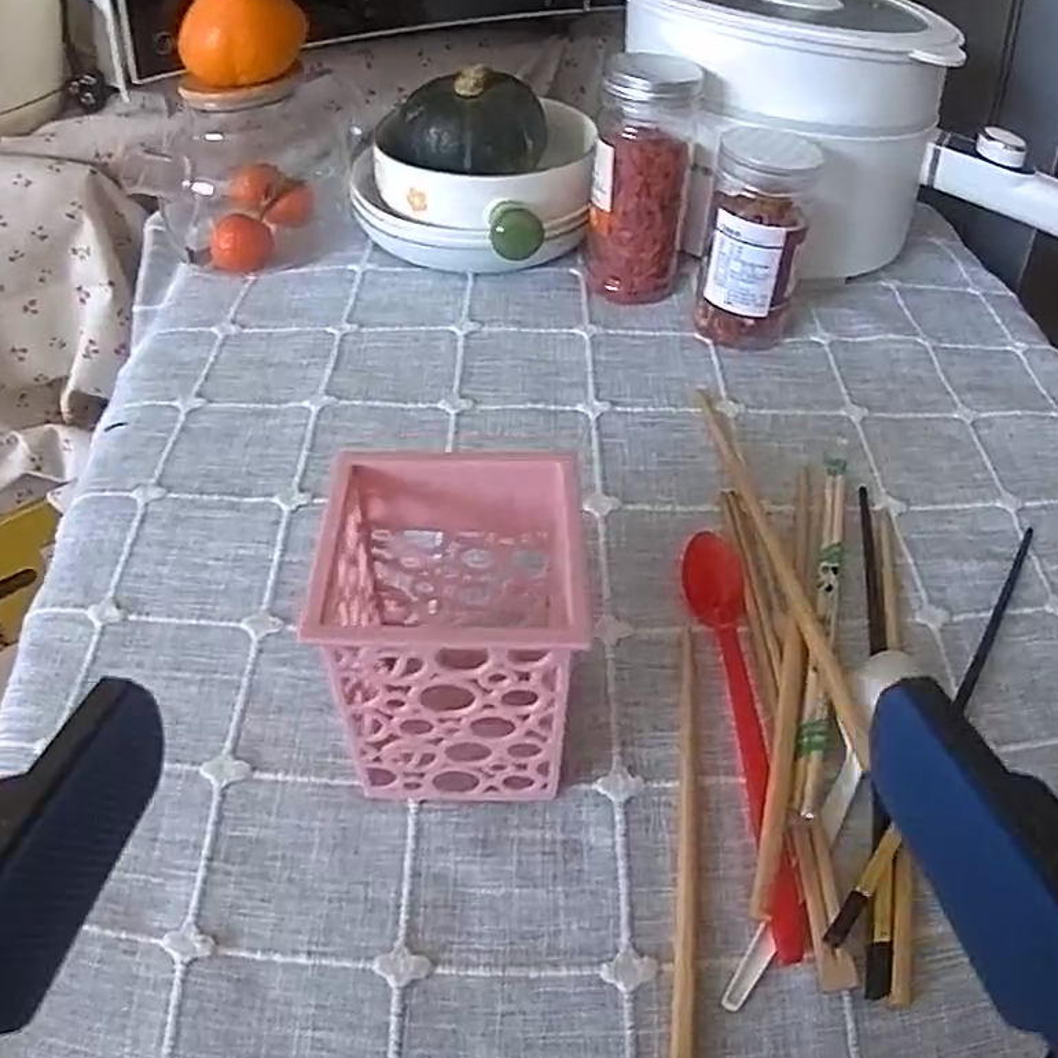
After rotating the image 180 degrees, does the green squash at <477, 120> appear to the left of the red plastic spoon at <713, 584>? no
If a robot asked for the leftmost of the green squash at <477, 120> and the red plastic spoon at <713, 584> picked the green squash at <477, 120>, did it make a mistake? no
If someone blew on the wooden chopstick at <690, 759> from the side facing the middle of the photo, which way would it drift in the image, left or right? right
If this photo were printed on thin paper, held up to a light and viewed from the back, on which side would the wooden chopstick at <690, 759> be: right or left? left
